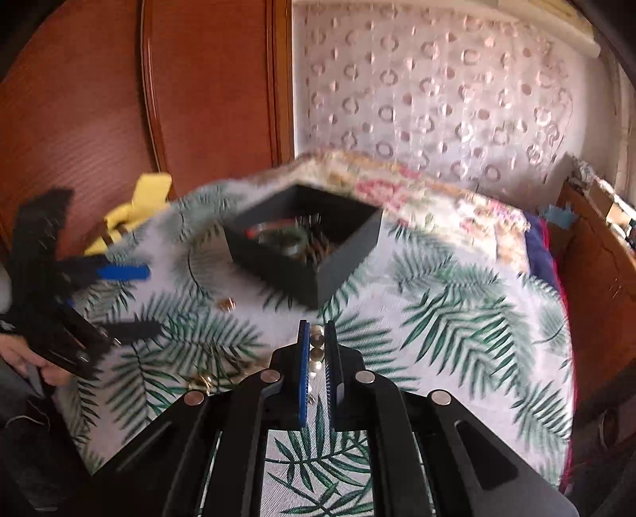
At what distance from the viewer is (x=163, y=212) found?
39.4 cm

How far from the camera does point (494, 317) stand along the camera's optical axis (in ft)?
0.694

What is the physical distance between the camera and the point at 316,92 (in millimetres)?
1794

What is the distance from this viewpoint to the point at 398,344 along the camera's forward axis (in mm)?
200

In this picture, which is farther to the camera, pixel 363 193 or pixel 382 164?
pixel 382 164

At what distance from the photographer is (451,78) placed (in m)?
1.188

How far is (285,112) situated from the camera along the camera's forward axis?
1.881 metres

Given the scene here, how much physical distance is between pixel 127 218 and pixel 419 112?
197.5 cm

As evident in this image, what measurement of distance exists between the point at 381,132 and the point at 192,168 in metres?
1.567

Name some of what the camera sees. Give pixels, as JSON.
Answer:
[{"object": "green bangle", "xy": [282, 239]}]

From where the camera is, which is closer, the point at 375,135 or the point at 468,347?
the point at 468,347

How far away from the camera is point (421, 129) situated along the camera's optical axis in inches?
62.69

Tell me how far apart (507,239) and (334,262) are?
1.000m

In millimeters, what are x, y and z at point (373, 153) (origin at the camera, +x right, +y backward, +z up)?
(498, -1936, 1005)

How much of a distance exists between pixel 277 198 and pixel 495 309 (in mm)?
294

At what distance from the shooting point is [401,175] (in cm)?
122.0

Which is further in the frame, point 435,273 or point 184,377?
point 435,273

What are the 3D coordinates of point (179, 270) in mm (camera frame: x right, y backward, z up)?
(-174, -274, -3)
